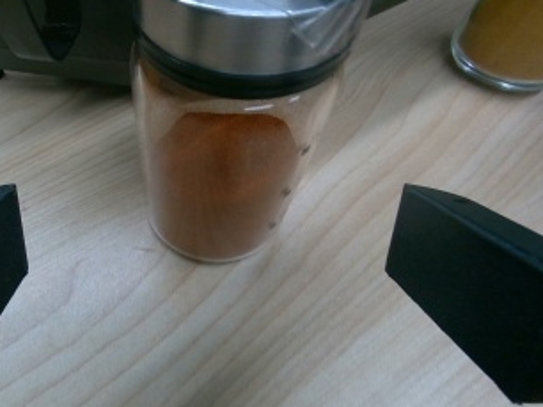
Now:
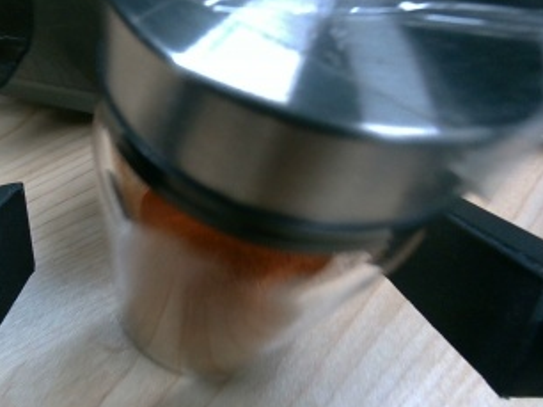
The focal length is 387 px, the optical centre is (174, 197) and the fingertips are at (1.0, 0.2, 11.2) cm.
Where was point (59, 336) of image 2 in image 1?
[106, 242]
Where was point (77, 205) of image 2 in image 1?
[115, 154]
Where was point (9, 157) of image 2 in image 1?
[63, 122]
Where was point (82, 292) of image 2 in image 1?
[122, 212]
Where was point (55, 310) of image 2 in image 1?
[102, 224]
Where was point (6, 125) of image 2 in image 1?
[58, 100]
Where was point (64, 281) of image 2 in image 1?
[108, 205]
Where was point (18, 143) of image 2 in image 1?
[68, 112]
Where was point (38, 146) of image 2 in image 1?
[83, 114]
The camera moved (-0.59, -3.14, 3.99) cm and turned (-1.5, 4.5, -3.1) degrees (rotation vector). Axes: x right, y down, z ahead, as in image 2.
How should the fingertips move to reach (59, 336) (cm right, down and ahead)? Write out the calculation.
Same point in image 1: (106, 242)
Lens distortion: small
Corrected for the turn = (106, 242) rotated by (1.5, -4.5, 3.1) degrees = (72, 228)
Shift in y = 228 - 336 = -108 px
Pixels from centre = 228 - 197 = 31 px
Depth = (focal length × move down - pixels from centre × move ahead) / shift = (387 × (-3.14) - 31 × 3.99) / (-108) = (-1215.18 - 123.69) / (-108) = -1338.87 / (-108) = 12.4 cm
Right of the camera = (x - centre x) × depth / focal length = (59 - 174) × 12.4 / 387 = -3.7 cm
Down from the camera = (y - centre y) × depth / focal length = (336 - 197) × 12.4 / 387 = 4.5 cm
From the fingertips = (right, down, depth) - fingertips = (-3.7, 4.5, 12.4) - (1.0, 0.2, 11.2) = (-4.7, 4.3, 1.2) cm
Between the fingers? no
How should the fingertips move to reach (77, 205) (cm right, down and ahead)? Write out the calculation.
Same point in image 1: (115, 154)
Lens distortion: small
Corrected for the turn = (115, 154) rotated by (1.5, -4.5, 3.1) degrees = (86, 139)
Shift in y = 139 - 205 = -66 px
Pixels from centre = 139 - 197 = -58 px
Depth = (focal length × move down - pixels from centre × move ahead) / shift = (387 × (-3.14) - (-58) × 3.99) / (-66) = (-1215.18 - (-231.42)) / (-66) = -983.76 / (-66) = 14.9 cm
Right of the camera = (x - centre x) × depth / focal length = (77 - 174) × 14.9 / 387 = -3.7 cm
Down from the camera = (y - centre y) × depth / focal length = (205 - 197) × 14.9 / 387 = 0.3 cm
From the fingertips = (right, down, depth) - fingertips = (-3.7, 0.3, 14.9) - (1.0, 0.2, 11.2) = (-4.7, 0.1, 3.7) cm
Between the fingers? no
